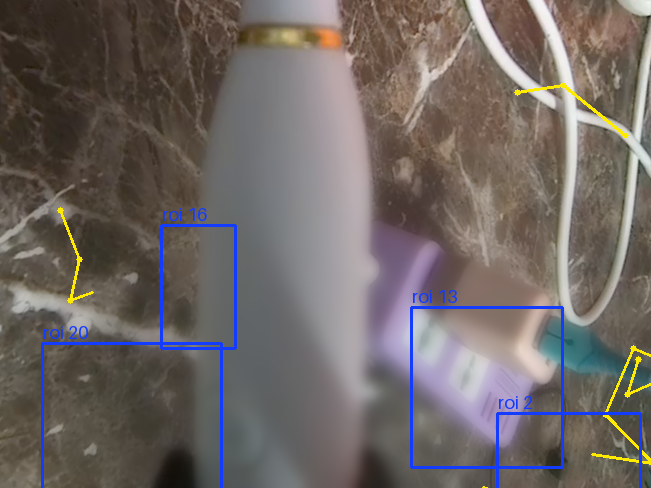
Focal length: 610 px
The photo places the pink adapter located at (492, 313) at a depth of 10 in.
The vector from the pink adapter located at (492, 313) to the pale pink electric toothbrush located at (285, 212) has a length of 7 in.
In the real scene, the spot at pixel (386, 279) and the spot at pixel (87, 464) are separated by 5 in, point to point.
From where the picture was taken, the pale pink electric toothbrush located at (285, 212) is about 3 in away.
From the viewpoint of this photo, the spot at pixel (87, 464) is 8 in away.
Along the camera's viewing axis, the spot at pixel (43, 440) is 8 in out.
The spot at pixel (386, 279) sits 10 in from the camera.
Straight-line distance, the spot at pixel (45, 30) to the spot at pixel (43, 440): 5 in.
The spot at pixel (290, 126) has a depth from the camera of 3 in.
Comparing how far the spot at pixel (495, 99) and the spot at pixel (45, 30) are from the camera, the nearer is the spot at pixel (45, 30).
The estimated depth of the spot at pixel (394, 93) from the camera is 11 in.
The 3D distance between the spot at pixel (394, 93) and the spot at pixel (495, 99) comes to 4 in.
